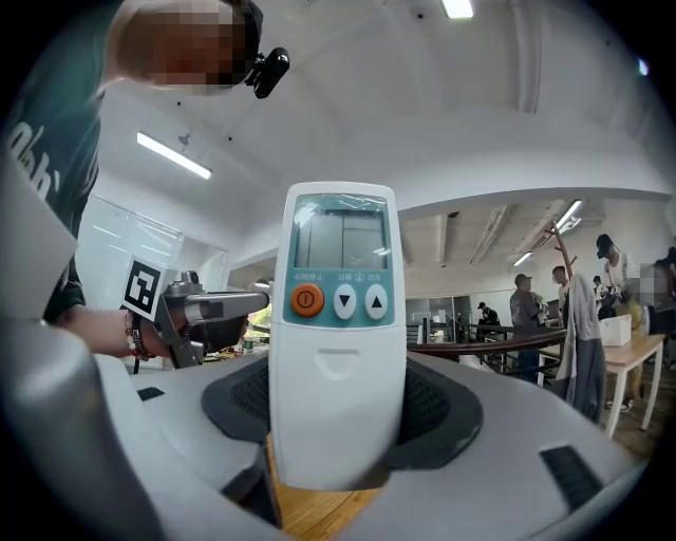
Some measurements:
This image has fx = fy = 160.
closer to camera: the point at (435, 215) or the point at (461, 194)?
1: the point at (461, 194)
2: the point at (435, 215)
1
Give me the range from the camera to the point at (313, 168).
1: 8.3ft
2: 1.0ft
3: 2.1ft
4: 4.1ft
1
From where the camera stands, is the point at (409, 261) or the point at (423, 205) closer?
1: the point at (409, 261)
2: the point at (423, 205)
2
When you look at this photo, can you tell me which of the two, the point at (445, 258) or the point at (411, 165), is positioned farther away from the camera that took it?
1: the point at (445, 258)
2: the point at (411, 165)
1
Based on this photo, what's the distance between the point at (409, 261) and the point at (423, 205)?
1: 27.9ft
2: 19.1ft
2
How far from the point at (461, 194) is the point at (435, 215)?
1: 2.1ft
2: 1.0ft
2
